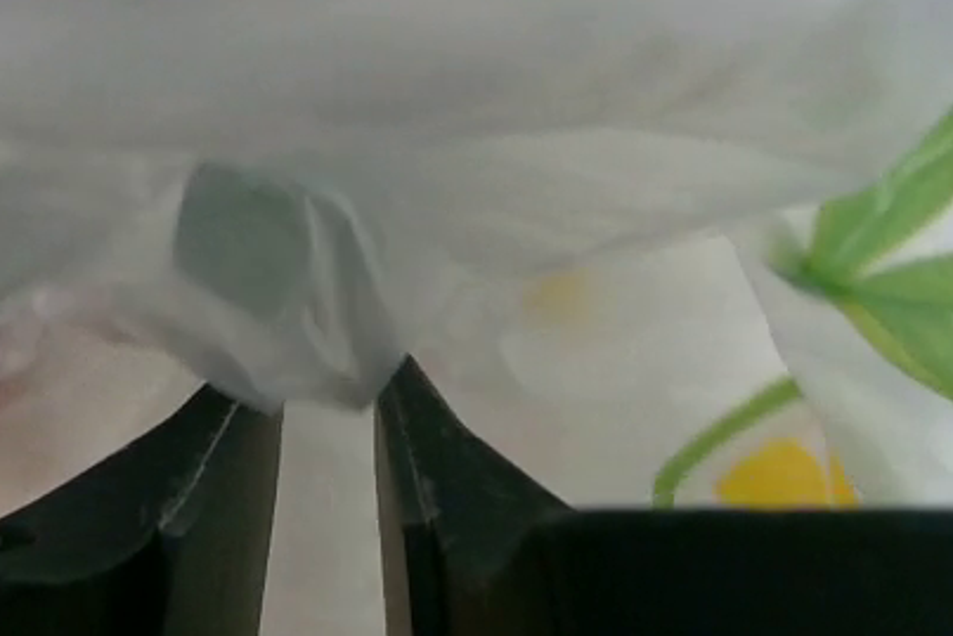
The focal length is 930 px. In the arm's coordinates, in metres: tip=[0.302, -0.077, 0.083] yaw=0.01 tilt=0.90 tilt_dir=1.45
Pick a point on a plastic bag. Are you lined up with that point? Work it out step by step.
Plastic bag: pixel (221, 17)
Going straight down, the gripper lands at: (306, 347)
Error right in the picture ≈ -0.016 m
Error up in the picture ≈ 0.071 m
Picture right, in the arm's axes = (cos(yaw), sin(yaw)) = (cos(0.01), sin(0.01)) = (1.000, 0.010)
Picture up, in the arm's axes = (-sin(yaw), cos(yaw)) = (-0.010, 1.000)
Move = error right × picture right + error up × picture up = -0.016 × (1.000, 0.010) + 0.071 × (-0.010, 1.000) = (-0.017, 0.071) m
Target = tip + move = (0.302, -0.077) + (-0.017, 0.071) = (0.285, -0.006) m
Distance to move = √((-0.017)² + 0.071²) = 0.073 m
Lined up (within 0.02 m)? 0.073 ≥ 0.02, so no
